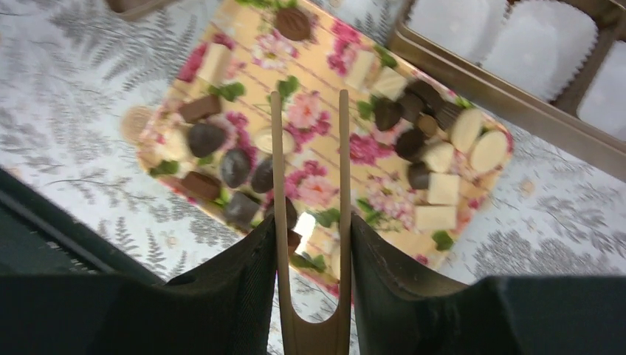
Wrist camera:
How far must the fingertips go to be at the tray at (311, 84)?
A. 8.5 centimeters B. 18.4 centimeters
B. 18.4 centimeters
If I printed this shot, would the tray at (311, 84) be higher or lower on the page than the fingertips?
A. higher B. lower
A. higher
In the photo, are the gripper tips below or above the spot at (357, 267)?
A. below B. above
B. above
